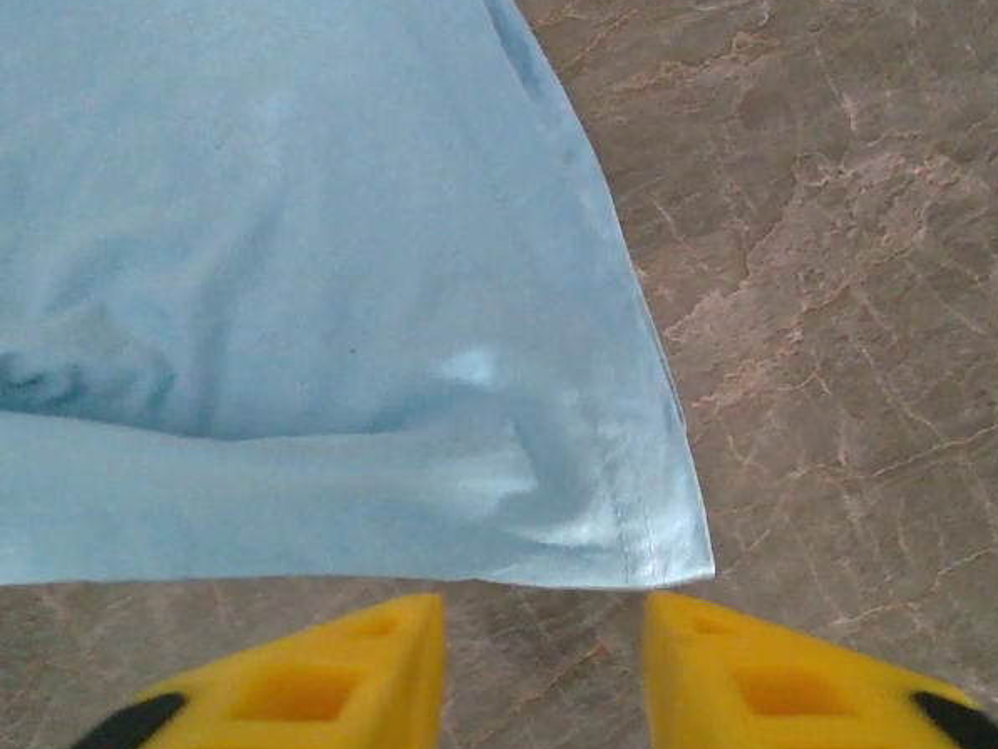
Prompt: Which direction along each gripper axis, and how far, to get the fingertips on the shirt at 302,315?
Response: 7.1 cm to the left, then 0.4 cm up, then 11.2 cm forward.

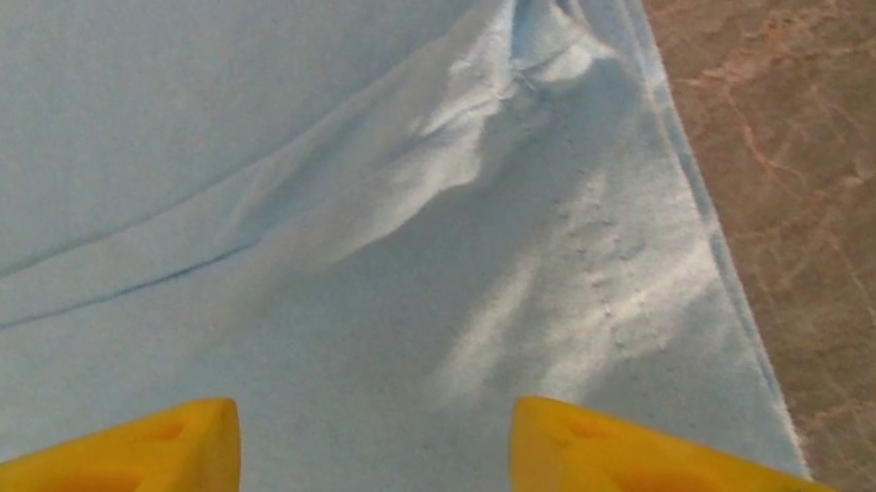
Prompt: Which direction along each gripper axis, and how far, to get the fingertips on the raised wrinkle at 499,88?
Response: 2.5 cm to the right, then 3.3 cm up, then 5.6 cm forward.

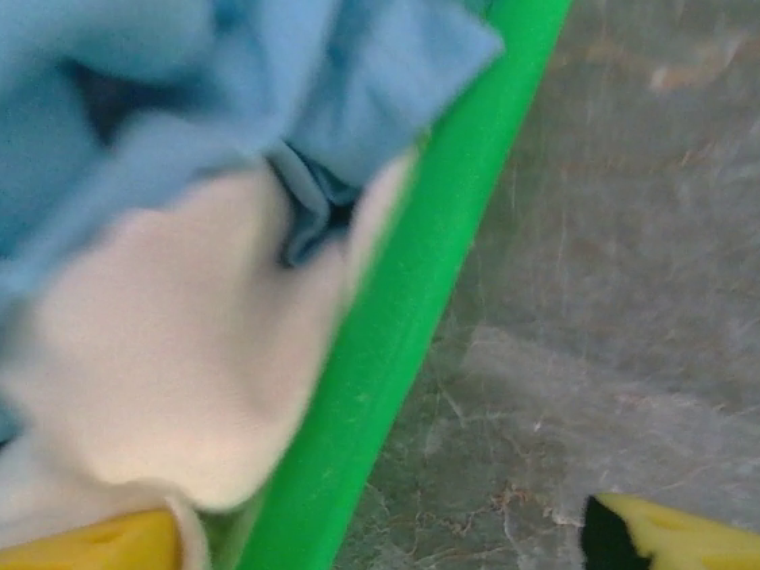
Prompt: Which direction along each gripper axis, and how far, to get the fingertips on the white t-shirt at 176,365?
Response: 3.0 cm to the left, then 3.2 cm up, then 0.1 cm back.

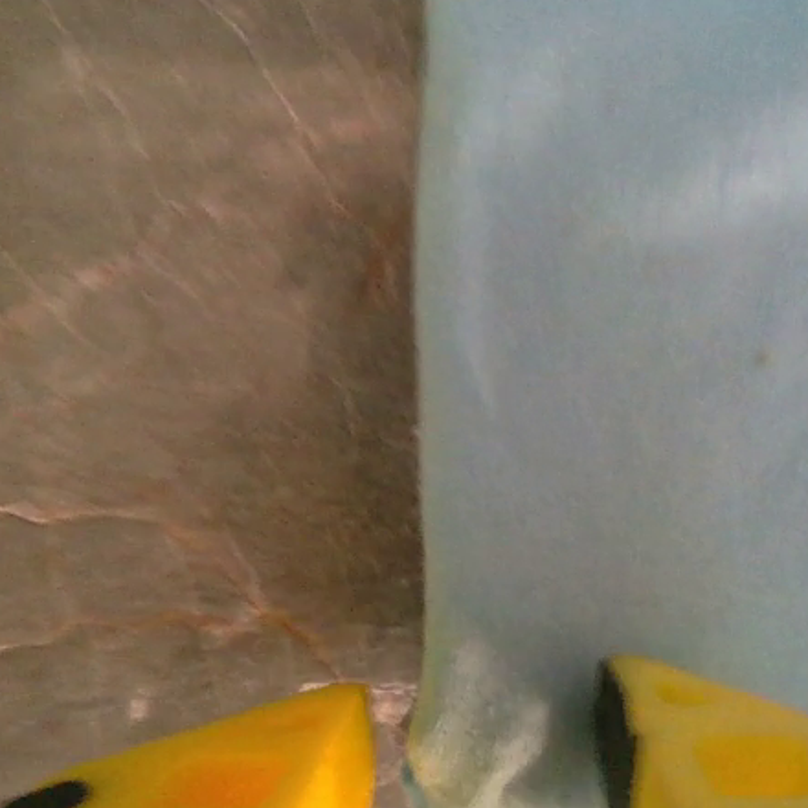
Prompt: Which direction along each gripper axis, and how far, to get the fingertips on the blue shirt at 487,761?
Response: 0.1 cm to the right, then 2.0 cm down, then 0.7 cm forward.

